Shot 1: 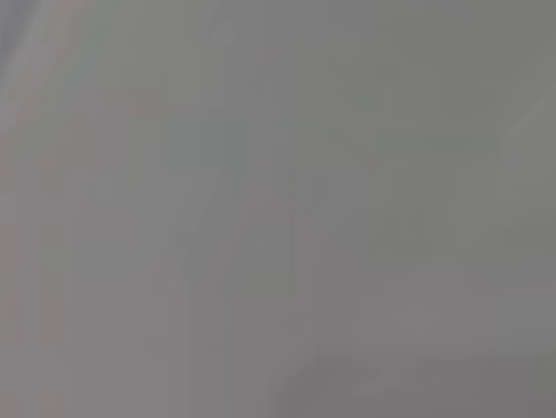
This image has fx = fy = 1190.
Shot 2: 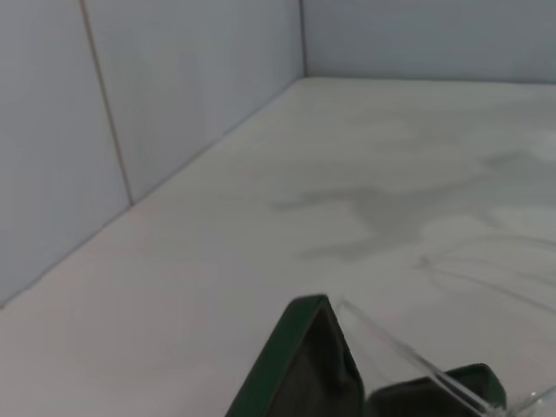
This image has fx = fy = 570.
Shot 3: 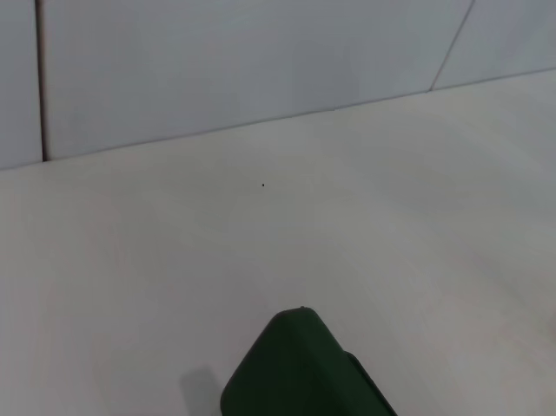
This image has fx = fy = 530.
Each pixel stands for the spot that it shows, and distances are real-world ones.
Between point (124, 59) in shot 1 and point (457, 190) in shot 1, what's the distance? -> 0.167 metres.
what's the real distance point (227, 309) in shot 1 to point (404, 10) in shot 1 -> 0.141 metres.
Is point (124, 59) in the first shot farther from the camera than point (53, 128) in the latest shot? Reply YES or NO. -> YES.
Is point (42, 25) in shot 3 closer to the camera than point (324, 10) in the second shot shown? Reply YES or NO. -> YES.
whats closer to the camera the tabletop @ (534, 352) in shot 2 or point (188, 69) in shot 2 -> The tabletop @ (534, 352) in shot 2.
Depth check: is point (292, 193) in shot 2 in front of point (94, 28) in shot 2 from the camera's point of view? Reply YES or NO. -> NO.
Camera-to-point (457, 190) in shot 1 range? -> 0.390 metres.
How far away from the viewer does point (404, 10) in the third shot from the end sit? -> 0.452 metres.
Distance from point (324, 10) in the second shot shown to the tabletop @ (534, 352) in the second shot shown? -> 0.557 metres.
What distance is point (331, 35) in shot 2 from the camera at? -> 0.771 metres.
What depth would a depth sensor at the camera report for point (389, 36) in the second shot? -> 0.741 metres.
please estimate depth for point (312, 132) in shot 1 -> 0.429 metres.
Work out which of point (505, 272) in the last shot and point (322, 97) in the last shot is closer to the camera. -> Point (505, 272) in the last shot.
